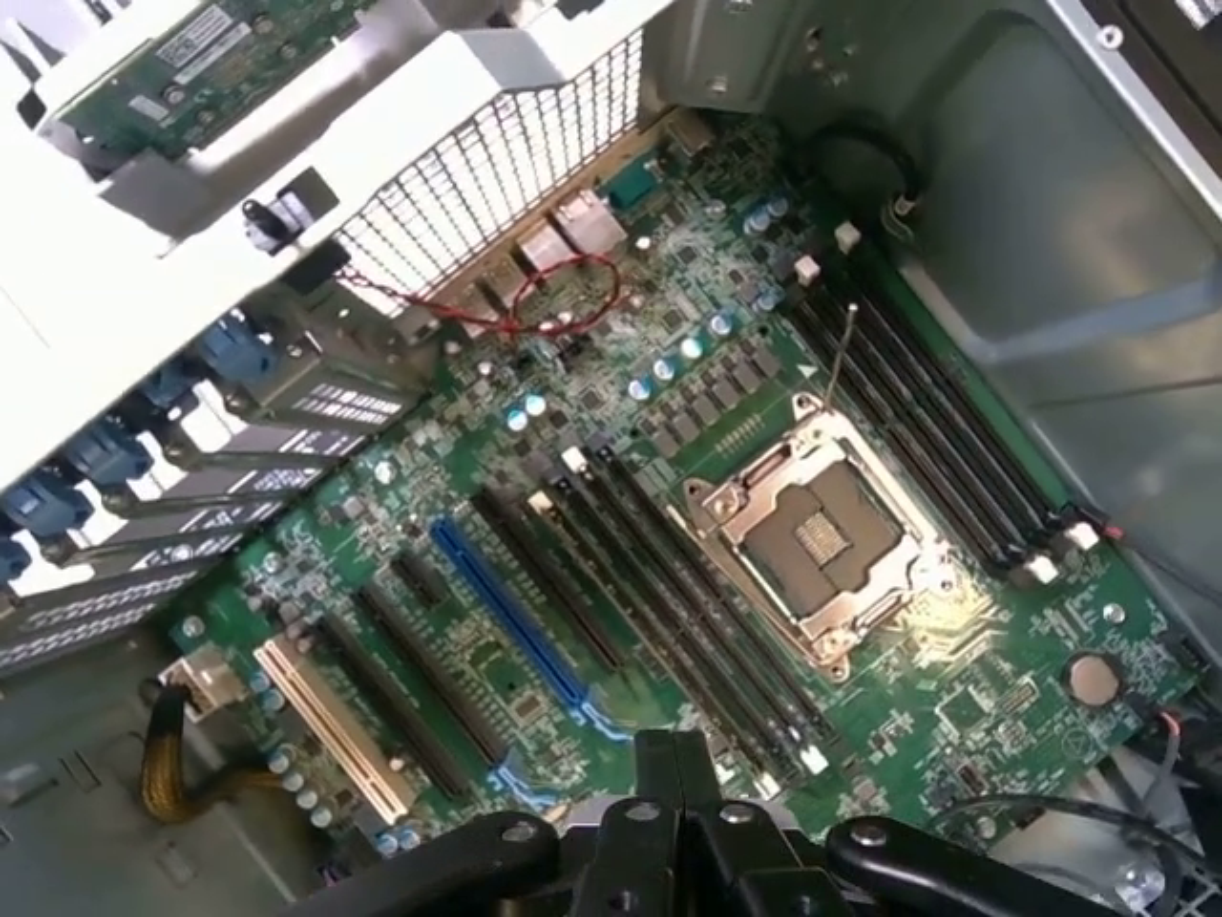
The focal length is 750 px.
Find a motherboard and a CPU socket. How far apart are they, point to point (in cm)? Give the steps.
Motherboard: pixel (634, 524), depth ≈ 29.6 cm
CPU socket: pixel (821, 535), depth ≈ 30.1 cm
Offset in the image plane ≈ 7.5 cm
Depth offset = 30.1 − 29.6 = 0.5 cm
Total distance = √(offset in the image plane² + depth offset²) = √(7.5² + 0.5²) = 7.5 cm
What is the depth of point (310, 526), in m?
0.303
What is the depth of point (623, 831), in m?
0.093
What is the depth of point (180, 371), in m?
0.187
